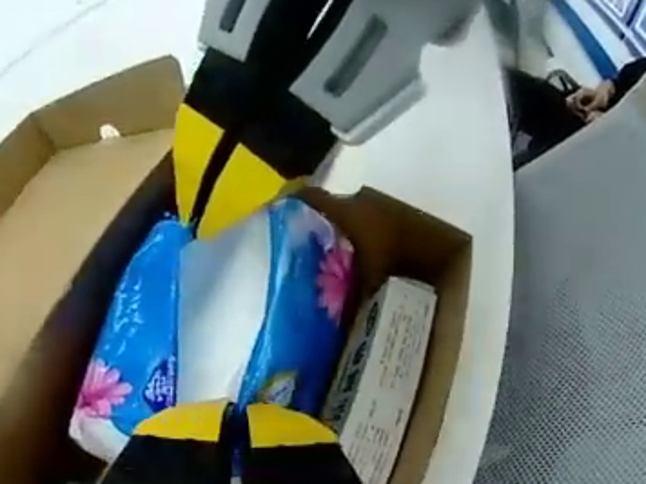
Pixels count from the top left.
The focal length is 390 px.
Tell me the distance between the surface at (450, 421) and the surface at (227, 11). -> 9.8 in
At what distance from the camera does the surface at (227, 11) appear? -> 4.1 in
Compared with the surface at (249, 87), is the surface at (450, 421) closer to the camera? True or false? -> False
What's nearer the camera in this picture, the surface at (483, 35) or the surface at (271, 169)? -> The surface at (271, 169)
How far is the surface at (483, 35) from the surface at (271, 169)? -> 24.7 in
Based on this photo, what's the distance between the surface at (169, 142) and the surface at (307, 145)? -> 3.8 in
